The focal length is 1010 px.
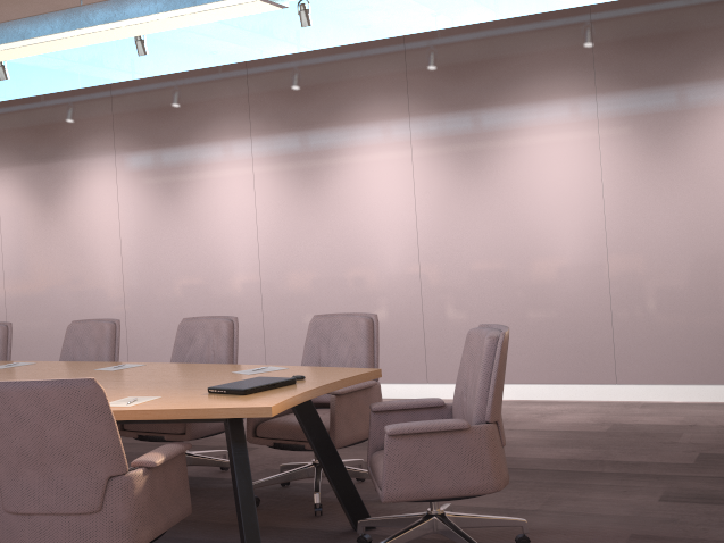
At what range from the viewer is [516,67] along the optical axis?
26.1 ft

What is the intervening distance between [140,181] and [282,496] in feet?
16.1

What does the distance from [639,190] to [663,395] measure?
5.09 ft

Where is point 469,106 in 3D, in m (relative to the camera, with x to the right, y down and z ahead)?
(0.88, -1.34, 8.13)

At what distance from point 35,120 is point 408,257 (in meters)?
4.31

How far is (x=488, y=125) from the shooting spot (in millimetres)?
8079

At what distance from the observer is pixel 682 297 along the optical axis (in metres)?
7.51

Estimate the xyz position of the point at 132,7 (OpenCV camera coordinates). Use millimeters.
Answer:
(-1039, -1195, 4499)

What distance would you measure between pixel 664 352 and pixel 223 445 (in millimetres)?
3321

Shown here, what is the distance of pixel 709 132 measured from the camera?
7.35 m

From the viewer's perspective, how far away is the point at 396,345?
8.54 metres

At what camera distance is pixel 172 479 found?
3834 mm

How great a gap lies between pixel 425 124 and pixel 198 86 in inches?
90.9

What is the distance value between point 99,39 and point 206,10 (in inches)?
28.0

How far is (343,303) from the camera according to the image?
8.74 m

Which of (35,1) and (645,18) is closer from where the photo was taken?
(35,1)

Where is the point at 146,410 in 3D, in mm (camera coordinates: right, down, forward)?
(-846, 544, 3968)

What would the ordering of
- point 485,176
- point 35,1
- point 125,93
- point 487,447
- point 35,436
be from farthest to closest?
point 125,93 > point 485,176 > point 35,1 > point 487,447 > point 35,436

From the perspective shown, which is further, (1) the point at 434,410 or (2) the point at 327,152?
(2) the point at 327,152

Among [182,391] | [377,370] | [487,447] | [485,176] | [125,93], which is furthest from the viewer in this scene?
[125,93]

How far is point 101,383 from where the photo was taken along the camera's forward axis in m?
4.88

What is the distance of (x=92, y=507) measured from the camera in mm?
3516

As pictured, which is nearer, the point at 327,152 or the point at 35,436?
the point at 35,436
